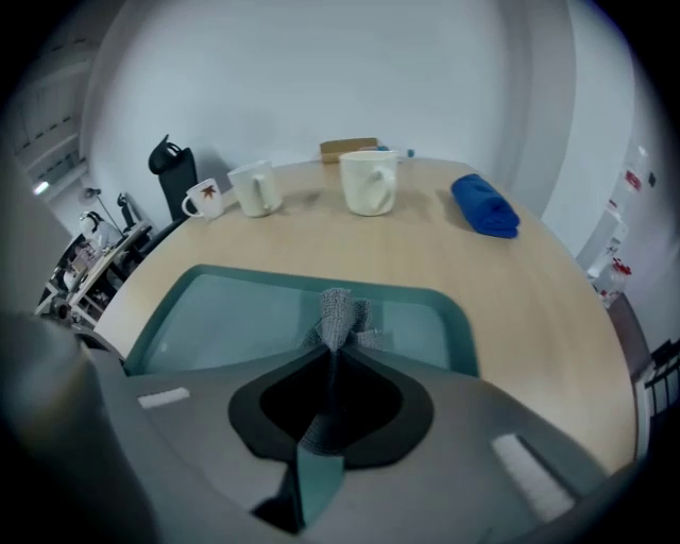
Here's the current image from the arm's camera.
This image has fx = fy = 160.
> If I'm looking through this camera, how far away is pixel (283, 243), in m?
0.224 m
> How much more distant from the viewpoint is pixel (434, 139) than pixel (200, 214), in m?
0.167 m
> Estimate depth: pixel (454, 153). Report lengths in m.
0.508 m
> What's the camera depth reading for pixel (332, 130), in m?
0.561 m
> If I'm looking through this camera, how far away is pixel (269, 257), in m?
0.207 m
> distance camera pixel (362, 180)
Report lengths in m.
0.205 m
